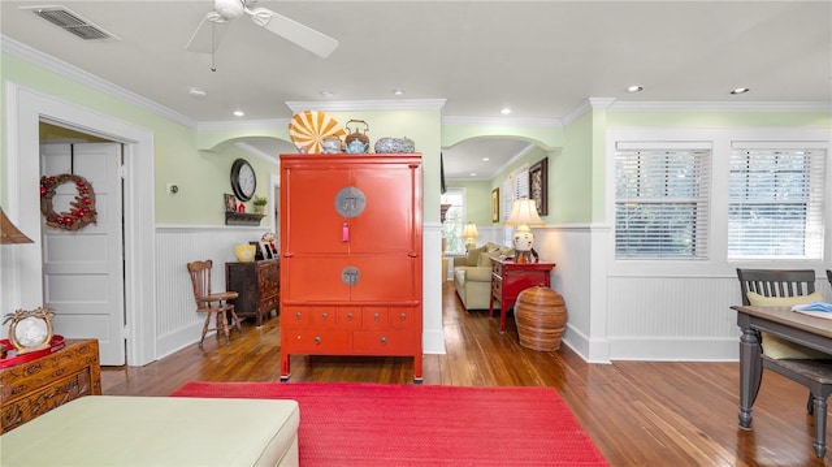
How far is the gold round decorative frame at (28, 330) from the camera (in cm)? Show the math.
Edge pixels: (2, 324), (53, 324)
Real span ≈ 26.1 cm
Span in the image = 53 − 2 = 51 px
Focal length ≈ 350 px
Depth = focal length × real span ÷ span in the image = 350 × 26.1 ÷ 51 = 179.1 cm
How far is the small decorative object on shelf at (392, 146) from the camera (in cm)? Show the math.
Edge pixels: (374, 145), (414, 145)
Real span ≈ 33.0 cm
Span in the image = 414 − 374 = 40 px
Depth = focal length × real span ÷ span in the image = 350 × 33.0 ÷ 40 = 288.8 cm
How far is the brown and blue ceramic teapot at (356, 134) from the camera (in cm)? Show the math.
Edge pixels: (356, 119), (356, 153)
Real span ≈ 28.1 cm
Span in the image = 153 − 119 = 34 px
Depth = focal length × real span ÷ span in the image = 350 × 28.1 ÷ 34 = 289.3 cm
